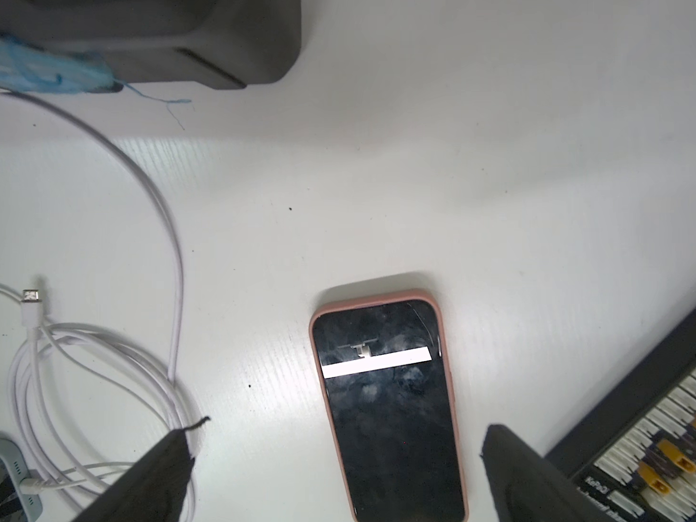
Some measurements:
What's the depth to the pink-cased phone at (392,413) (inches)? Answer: approx. 7.5 inches
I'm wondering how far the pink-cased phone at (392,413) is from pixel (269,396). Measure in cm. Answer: approx. 7.9 centimeters
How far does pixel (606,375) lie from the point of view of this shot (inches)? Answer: approx. 7.2 inches
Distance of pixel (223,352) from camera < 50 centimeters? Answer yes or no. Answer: yes
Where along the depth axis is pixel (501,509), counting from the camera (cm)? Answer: approx. 8.8 centimeters
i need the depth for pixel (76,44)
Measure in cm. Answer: approx. 7.3 centimeters
